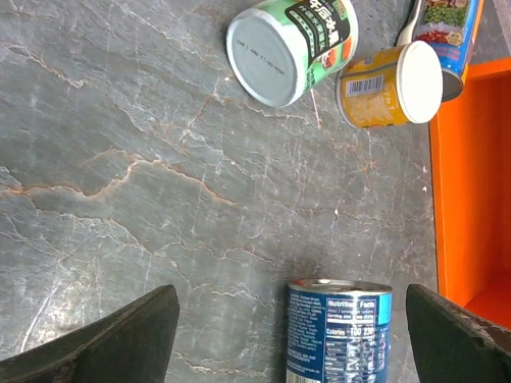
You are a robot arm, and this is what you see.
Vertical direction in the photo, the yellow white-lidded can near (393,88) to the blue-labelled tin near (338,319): down.
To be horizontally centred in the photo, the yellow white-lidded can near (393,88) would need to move left.
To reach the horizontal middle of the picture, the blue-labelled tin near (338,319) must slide left.
